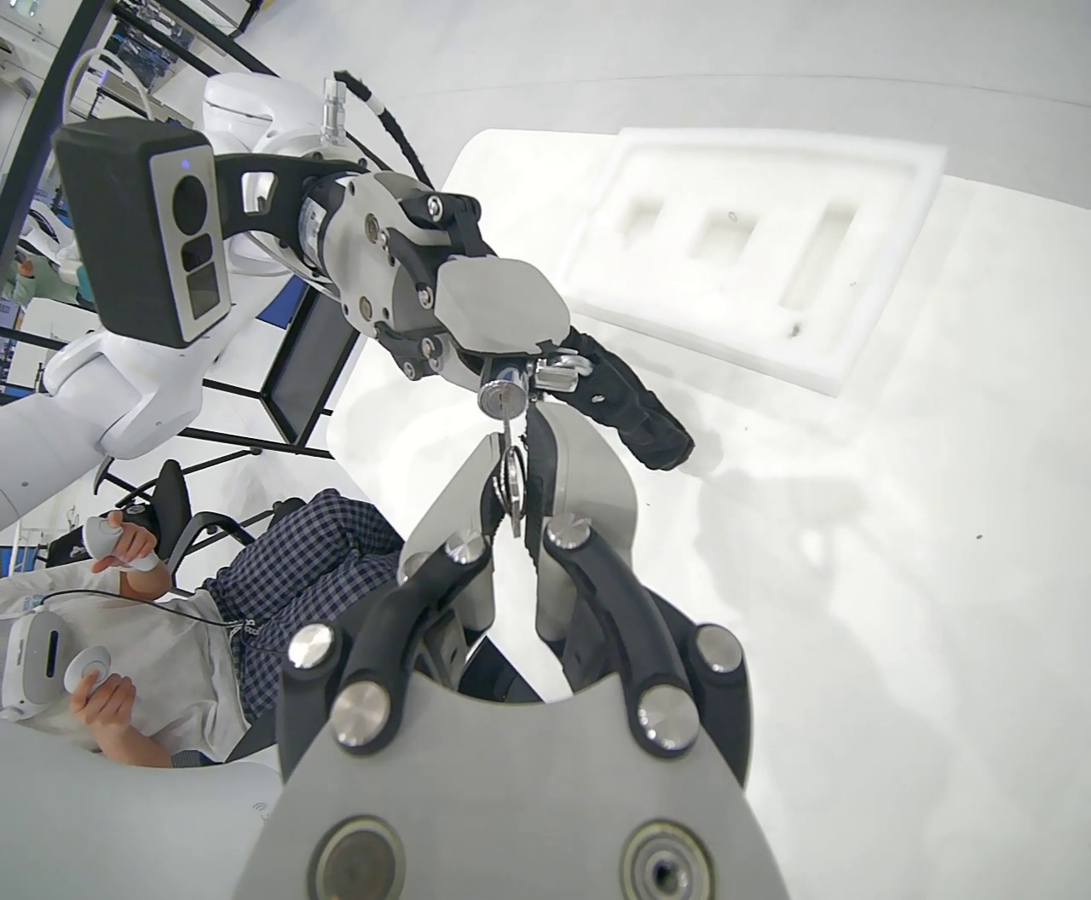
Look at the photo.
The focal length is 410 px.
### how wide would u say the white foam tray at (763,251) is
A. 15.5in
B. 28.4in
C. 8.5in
C

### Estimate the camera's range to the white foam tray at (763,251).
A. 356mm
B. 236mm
A

